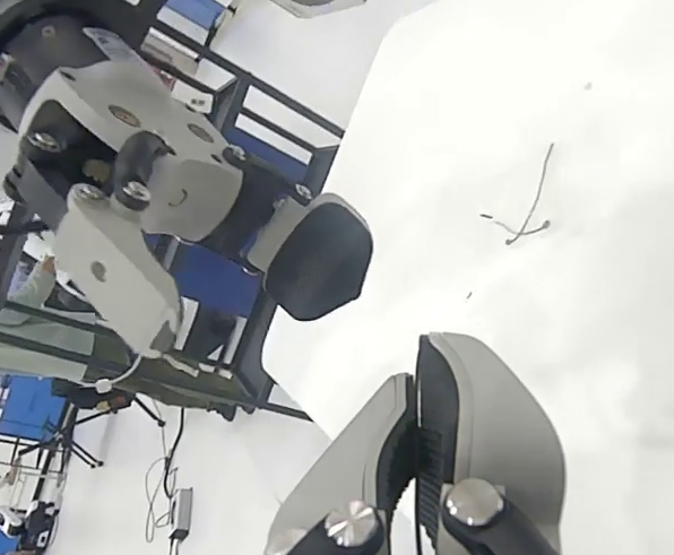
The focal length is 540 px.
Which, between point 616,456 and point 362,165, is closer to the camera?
point 616,456

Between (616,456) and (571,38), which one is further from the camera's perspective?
(571,38)

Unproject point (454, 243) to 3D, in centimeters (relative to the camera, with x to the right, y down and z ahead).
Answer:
(12.3, -3.4, 55.1)

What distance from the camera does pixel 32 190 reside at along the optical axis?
0.194m

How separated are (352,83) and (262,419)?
1.684m

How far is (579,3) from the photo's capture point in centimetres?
52.5

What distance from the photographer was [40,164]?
7.72 inches

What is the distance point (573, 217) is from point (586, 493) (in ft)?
0.714

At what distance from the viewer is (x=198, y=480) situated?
267.5 cm

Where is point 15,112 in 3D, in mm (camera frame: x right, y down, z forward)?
(-119, -61, 225)

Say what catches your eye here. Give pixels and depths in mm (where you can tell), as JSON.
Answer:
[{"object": "thin pale scrap", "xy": [521, 232], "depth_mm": 473}, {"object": "thin black zip tie", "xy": [418, 528]}]

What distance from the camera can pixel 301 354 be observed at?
74.7 cm

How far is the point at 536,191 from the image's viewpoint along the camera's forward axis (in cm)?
47.9

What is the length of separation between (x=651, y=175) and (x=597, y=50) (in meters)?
0.158

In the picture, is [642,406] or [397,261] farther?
[397,261]

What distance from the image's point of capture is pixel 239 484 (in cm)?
229.1

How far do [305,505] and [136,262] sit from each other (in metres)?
0.096

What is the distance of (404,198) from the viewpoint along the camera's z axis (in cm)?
67.7
